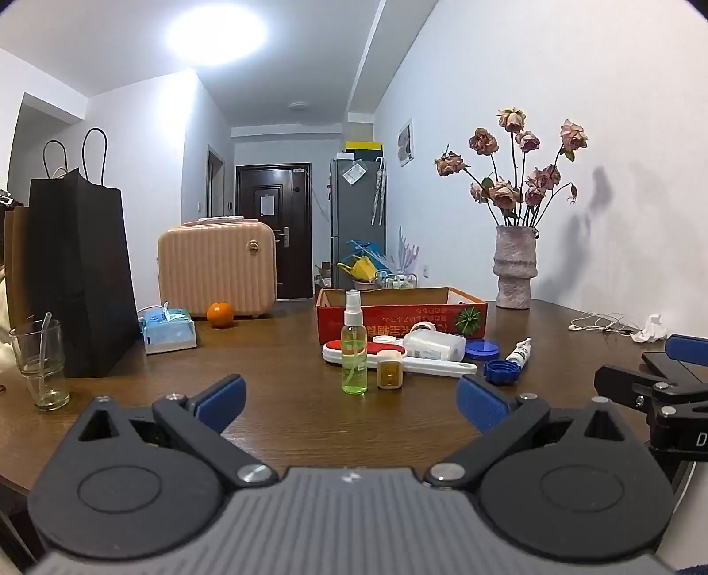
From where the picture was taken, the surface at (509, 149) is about 1.13 metres away.
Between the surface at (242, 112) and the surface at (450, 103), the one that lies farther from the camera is the surface at (242, 112).
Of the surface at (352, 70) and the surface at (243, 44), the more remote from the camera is the surface at (352, 70).
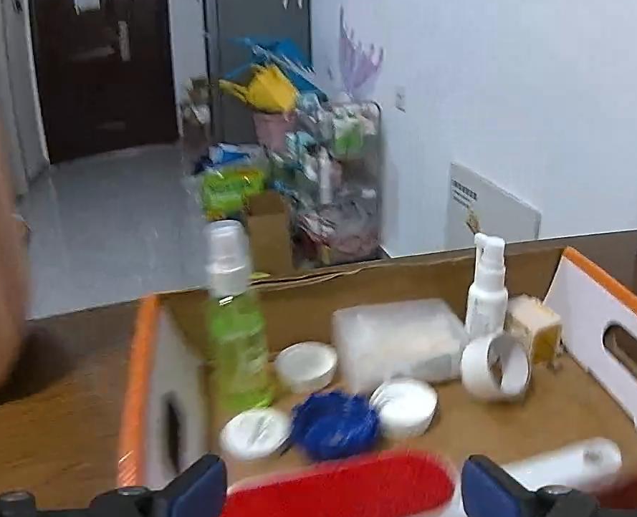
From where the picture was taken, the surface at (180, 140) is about 4.41 metres away.
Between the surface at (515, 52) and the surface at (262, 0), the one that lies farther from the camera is the surface at (262, 0).
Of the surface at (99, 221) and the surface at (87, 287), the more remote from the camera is the surface at (99, 221).
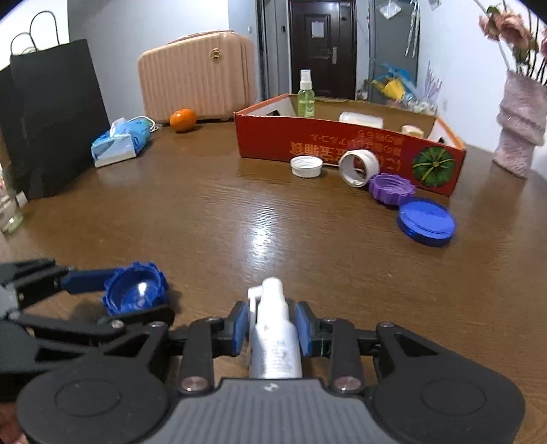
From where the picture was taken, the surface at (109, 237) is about 0.25 metres away.
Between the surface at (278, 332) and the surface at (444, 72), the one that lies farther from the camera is the surface at (444, 72).
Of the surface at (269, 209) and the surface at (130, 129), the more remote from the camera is the surface at (130, 129).
